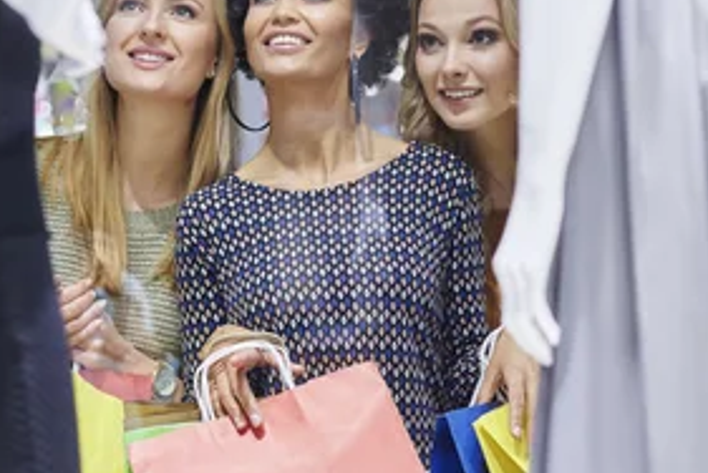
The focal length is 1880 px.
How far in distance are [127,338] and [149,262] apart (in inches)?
5.0

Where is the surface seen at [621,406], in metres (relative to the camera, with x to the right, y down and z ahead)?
(0.30, 0.19, 2.12)

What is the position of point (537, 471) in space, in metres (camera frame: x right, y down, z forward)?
(0.21, 0.27, 2.16)

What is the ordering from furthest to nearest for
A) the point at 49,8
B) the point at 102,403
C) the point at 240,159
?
the point at 240,159 > the point at 102,403 > the point at 49,8

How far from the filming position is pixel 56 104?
3018mm

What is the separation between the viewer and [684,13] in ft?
6.98

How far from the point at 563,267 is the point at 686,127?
212 millimetres

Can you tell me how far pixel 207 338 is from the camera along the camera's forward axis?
2934 millimetres

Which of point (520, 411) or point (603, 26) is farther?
point (520, 411)

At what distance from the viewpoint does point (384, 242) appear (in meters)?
2.94

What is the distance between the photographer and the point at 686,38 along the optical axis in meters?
2.12

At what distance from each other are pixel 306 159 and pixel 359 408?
1.68 ft

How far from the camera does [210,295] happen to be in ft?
9.71

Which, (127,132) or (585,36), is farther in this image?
(127,132)

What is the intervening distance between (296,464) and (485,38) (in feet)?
2.67

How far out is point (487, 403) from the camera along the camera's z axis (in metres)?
2.83

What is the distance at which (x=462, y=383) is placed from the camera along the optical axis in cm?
299

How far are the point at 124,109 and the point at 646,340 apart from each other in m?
1.23

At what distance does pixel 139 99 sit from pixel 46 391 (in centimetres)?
130

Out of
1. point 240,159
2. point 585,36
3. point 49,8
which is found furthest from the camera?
point 240,159

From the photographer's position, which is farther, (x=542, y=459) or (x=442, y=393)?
(x=442, y=393)

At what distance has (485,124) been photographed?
3.10 metres

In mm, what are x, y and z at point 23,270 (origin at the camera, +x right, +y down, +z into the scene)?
(-313, 32, 1796)
